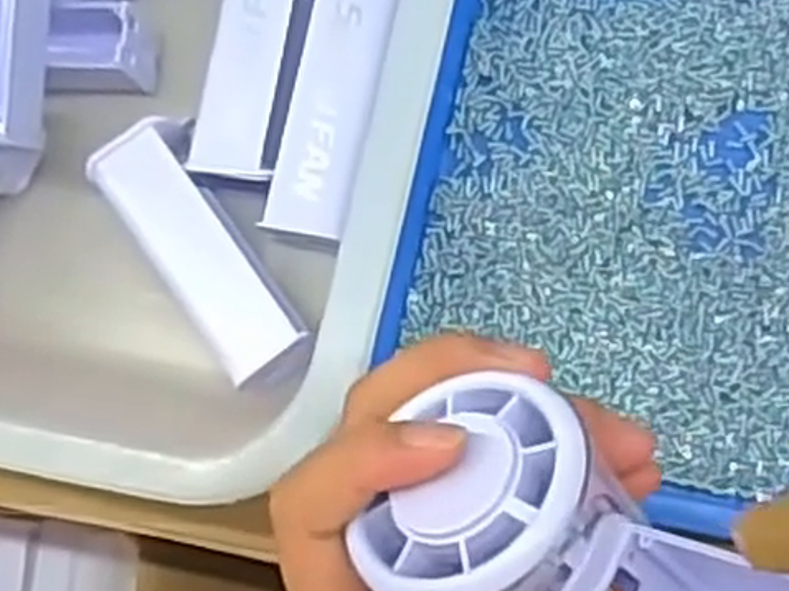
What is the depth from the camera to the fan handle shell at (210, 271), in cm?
42.0
